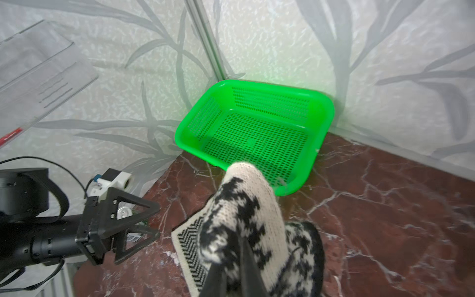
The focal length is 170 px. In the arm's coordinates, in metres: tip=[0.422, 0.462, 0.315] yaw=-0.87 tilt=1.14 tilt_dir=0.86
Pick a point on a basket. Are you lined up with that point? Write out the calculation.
Basket: pixel (256, 143)
Going straight down, the gripper lands at: (233, 244)
Offset right in the picture ≈ -0.023 m, after correcting for the viewing angle (in raw pixels, the point is right of the landing spot)
Offset up in the picture ≈ 0.293 m
Picture right, in the arm's axes = (cos(yaw), sin(yaw)) = (cos(-0.87), sin(-0.87)) = (0.645, -0.764)
Picture up, in the arm's axes = (-sin(yaw), cos(yaw)) = (0.764, 0.645)
Move = offset right · picture right + offset up · picture up = -0.023 · (0.645, -0.764) + 0.293 · (0.764, 0.645) = (0.209, 0.207) m
Target = tip + move = (0.422, 0.462) + (0.209, 0.207) = (0.631, 0.669) m
Length of the move = √(0.209² + 0.207²) = 0.294 m
Lined up (within 0.02 m)? 0.294 ≥ 0.02, so no
